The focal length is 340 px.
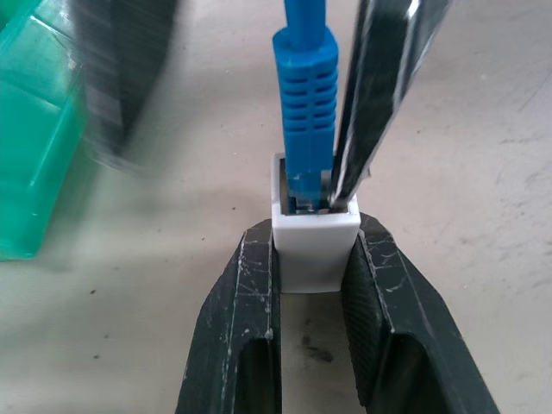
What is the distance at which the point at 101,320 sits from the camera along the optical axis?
0.10 m

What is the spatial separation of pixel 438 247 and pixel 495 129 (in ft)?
0.18

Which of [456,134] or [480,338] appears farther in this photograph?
[456,134]

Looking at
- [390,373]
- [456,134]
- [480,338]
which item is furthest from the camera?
[456,134]

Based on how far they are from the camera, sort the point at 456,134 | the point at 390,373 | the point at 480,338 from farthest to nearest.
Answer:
the point at 456,134 → the point at 480,338 → the point at 390,373

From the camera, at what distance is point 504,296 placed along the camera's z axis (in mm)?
91

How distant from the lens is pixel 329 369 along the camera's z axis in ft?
0.27

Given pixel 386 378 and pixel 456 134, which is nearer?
pixel 386 378

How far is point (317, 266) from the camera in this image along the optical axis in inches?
3.21

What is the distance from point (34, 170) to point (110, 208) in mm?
26

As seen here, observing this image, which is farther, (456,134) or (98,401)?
(456,134)

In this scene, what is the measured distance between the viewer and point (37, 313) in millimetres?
101

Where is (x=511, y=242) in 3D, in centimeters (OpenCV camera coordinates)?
(6.9, 1.0, 9.8)

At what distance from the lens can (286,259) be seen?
8.0 cm

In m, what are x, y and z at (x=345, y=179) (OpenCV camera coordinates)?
(0.014, -0.006, 0.066)

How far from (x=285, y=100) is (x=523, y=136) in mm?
104

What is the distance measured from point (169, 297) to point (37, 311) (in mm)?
42

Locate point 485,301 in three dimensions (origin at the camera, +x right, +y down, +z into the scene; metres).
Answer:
(0.056, 0.025, 0.090)

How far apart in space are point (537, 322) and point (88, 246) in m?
0.13

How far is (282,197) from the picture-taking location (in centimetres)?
7.8

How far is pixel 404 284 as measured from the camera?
0.07 meters

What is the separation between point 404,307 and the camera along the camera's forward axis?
6.1 cm
